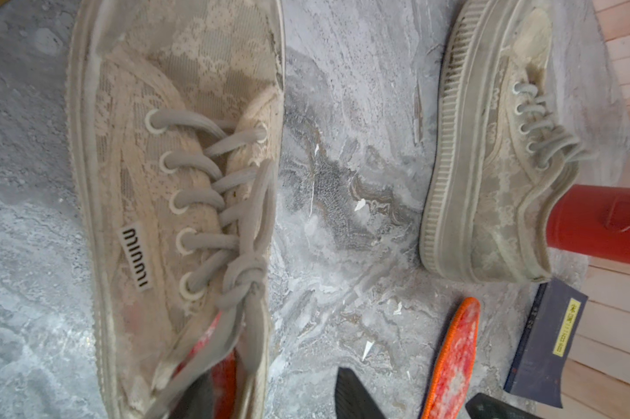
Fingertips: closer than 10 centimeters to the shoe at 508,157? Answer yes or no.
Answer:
no
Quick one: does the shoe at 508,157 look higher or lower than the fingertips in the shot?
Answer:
higher
